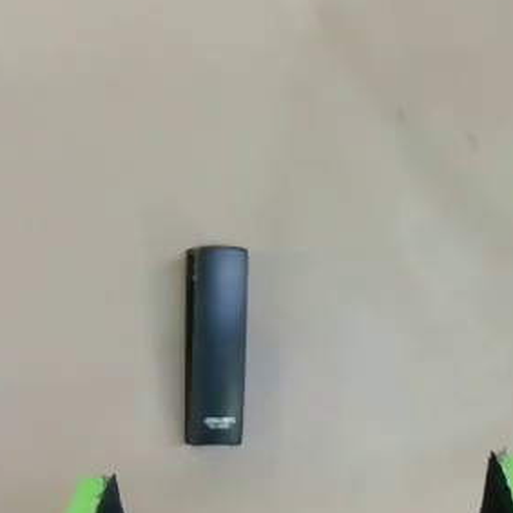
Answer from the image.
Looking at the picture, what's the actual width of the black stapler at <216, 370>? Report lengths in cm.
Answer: 3.4
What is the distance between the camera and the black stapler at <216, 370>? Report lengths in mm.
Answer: 353
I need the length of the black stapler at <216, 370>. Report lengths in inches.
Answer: 4.3
